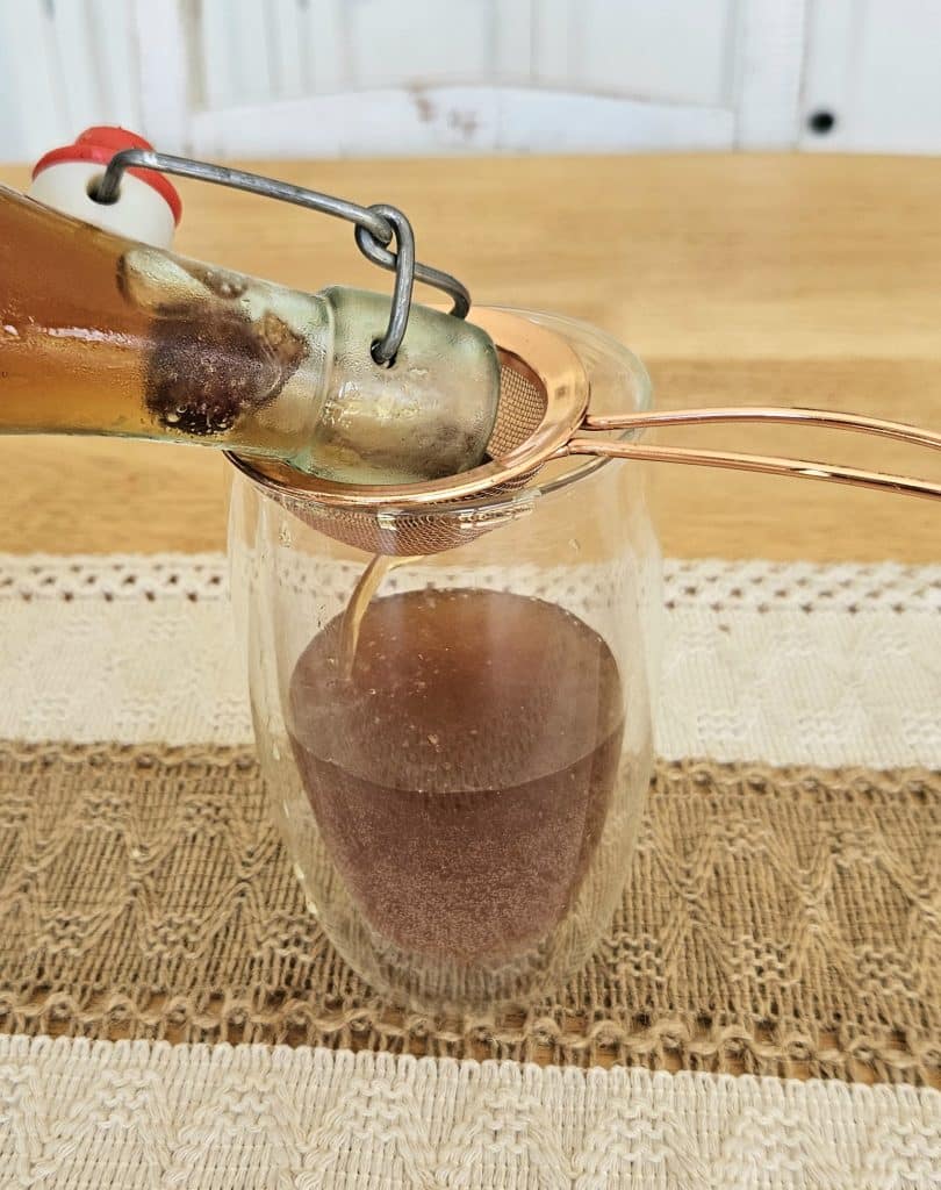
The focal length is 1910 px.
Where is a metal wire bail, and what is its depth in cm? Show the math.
Location: (363, 220)
Edges: (124, 149), (469, 302)
Size in pixels = sqrt((469 - 124)^2 + (302 - 149)^2) = 377 px
Real size ≈ 6.3 cm
Distance = focal length * real size / size in pixels = 1910 * 6.3 / 377 = 31.9 cm
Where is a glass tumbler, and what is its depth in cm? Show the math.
Location: (462, 719)
Edges: (419, 1009), (525, 314)
Size in pixels = sqrt((525 - 419)^2 + (1009 - 314)^2) = 703 px
Real size ≈ 13.5 cm
Distance = focal length * real size / size in pixels = 1910 * 13.5 / 703 = 36.7 cm
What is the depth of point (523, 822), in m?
0.364
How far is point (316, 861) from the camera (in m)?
0.392
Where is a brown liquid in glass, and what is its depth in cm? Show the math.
Location: (460, 765)
Edges: (457, 590), (464, 958)
Size in pixels = sqrt((464 - 457)^2 + (958 - 590)^2) = 368 px
Real size ≈ 7.0 cm
Distance = focal length * real size / size in pixels = 1910 * 7.0 / 368 = 36.3 cm
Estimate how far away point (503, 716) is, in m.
0.360
